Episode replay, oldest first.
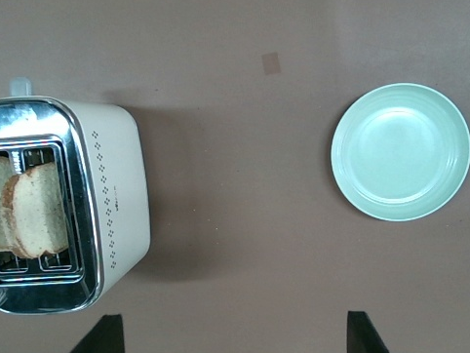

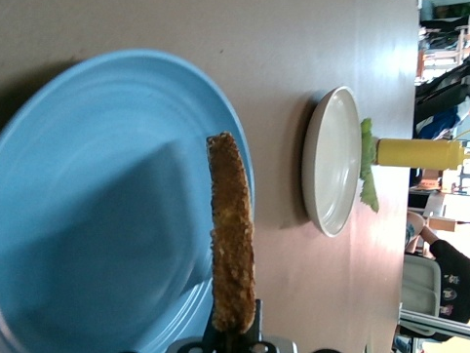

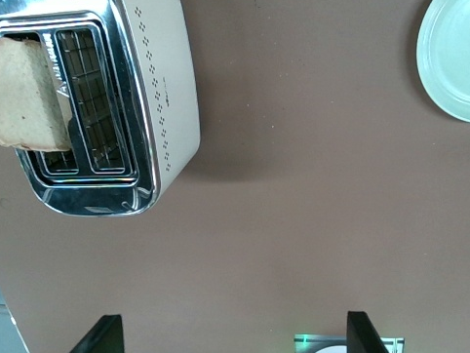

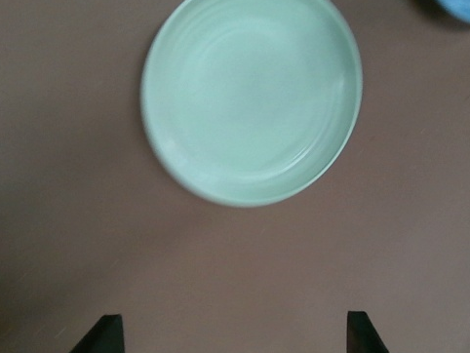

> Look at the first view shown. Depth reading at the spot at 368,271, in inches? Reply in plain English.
About 22.9 in.
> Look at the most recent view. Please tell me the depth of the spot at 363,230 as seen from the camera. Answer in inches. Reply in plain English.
17.6 in, roughly.
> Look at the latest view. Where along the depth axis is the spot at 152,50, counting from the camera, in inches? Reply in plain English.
12.2 in, roughly.
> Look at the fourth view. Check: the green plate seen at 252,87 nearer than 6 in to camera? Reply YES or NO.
NO
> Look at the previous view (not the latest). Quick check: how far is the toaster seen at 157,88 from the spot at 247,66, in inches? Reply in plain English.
Estimated: 6.3 in.
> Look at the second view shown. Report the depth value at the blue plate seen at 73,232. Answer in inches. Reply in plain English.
Somewhere near 7.6 in.
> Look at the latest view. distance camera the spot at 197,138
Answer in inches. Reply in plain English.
13.7 in or so.
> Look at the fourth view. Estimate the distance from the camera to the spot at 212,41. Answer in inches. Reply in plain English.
It's roughly 12.9 in from the lens.
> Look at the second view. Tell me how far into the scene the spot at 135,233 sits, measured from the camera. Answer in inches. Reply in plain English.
It's about 9.0 in away.
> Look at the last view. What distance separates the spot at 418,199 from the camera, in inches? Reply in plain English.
Its depth is about 18.0 in.
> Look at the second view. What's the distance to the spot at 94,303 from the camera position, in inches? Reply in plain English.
Around 8.1 in.
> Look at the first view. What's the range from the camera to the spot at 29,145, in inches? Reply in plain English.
It's roughly 16.8 in from the lens.
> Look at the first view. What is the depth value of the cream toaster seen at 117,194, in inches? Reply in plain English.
Approximately 19.2 in.
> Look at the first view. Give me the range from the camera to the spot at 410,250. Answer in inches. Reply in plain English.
Roughly 22.3 in.
